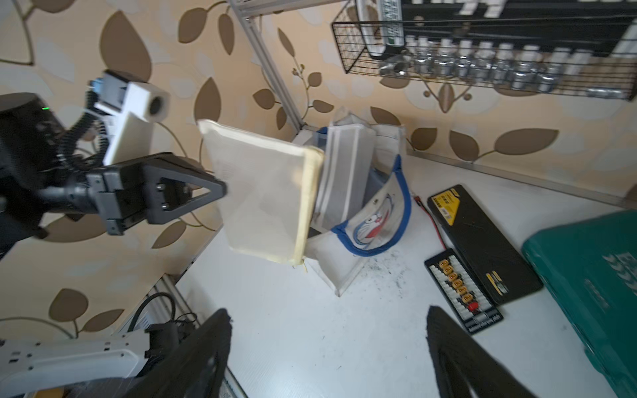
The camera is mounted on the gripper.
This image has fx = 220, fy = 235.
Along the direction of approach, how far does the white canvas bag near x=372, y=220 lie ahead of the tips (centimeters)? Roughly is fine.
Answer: Roughly 29cm.
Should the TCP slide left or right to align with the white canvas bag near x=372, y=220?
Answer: Right.
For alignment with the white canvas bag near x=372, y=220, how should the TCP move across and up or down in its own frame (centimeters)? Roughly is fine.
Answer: Right 9cm / down 14cm.
